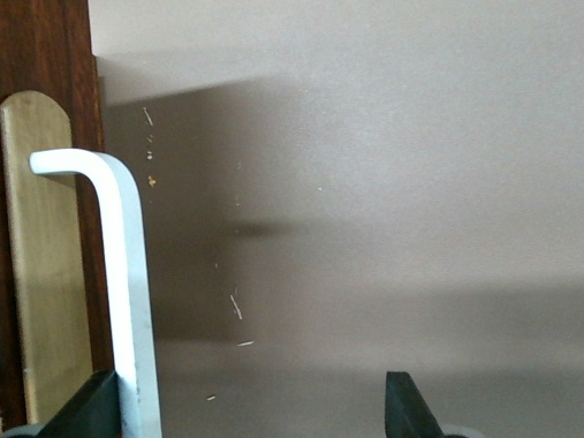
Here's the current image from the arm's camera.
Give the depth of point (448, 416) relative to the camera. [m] 0.262
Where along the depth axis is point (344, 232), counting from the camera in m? 0.272
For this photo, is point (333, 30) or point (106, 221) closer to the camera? point (106, 221)
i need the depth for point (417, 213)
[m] 0.260
